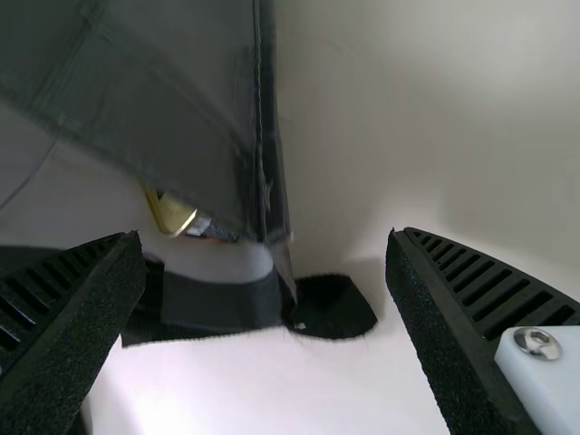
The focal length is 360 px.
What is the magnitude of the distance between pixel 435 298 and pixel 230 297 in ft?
0.51

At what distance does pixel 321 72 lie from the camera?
21.6 centimetres

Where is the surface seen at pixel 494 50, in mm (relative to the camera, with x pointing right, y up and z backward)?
(91, 74, -157)

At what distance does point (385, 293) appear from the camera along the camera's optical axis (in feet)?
0.56

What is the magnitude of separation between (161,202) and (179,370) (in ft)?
0.40

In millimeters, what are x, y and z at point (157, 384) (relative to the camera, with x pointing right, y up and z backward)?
(-100, -126, -266)

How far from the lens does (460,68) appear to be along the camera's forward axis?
16.5cm

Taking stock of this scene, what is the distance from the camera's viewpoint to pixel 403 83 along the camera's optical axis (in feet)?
0.59

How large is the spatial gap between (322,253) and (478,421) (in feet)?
0.45

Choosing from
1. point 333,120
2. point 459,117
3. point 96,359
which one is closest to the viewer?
point 96,359

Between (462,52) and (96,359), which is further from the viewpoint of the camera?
(462,52)

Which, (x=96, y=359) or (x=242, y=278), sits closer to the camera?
(x=96, y=359)

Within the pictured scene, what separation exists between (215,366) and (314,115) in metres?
0.17

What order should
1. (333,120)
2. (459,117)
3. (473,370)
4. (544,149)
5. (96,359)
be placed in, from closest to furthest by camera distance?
(473,370), (96,359), (544,149), (459,117), (333,120)

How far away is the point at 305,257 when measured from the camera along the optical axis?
0.665 feet

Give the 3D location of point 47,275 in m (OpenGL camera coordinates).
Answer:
(-0.058, -0.014, -0.085)

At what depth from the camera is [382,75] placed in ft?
0.62

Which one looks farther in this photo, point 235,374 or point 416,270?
point 235,374

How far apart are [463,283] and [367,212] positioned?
0.328 feet

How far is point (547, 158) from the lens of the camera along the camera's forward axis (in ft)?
0.46

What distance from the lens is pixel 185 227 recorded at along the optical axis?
202mm

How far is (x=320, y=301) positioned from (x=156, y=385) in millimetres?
167

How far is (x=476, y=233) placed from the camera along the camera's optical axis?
5.91 inches
